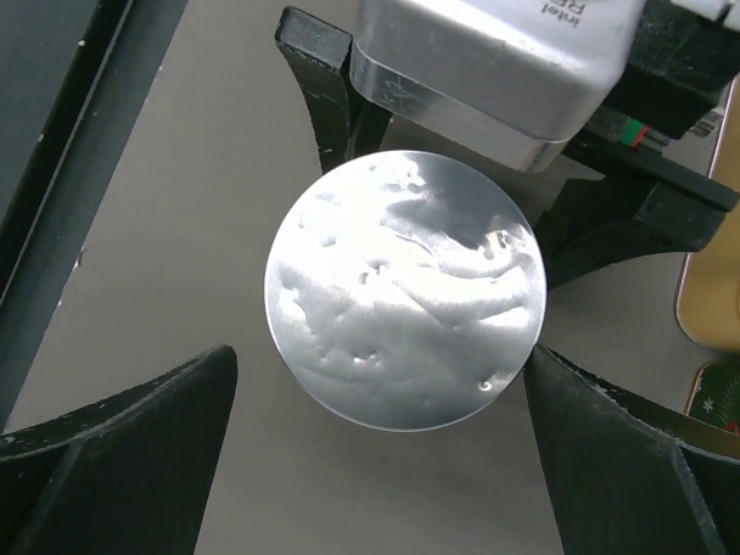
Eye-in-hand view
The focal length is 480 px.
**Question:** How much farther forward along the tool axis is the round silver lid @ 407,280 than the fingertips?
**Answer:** 1.3 cm.

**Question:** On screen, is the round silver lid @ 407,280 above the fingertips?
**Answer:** Yes.

